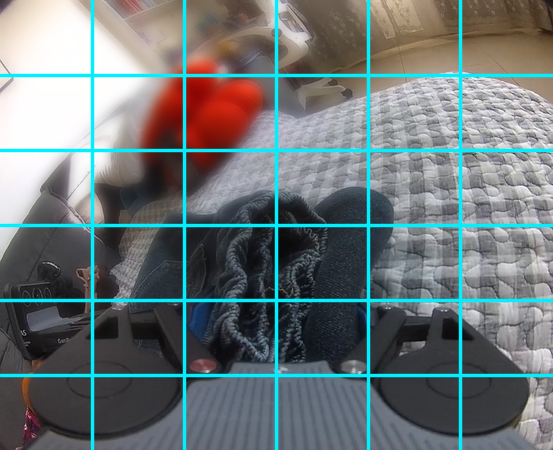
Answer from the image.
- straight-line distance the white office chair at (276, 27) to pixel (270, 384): 1342 mm.
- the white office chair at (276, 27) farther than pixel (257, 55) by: 236 mm.
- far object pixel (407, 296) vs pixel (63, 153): Pixel (63, 153).
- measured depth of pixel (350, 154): 307 mm.
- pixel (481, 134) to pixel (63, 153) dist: 1400 mm.
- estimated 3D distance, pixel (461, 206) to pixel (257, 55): 808 mm.
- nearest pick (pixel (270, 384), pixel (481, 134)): Pixel (270, 384).
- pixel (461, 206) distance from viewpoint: 175 mm.
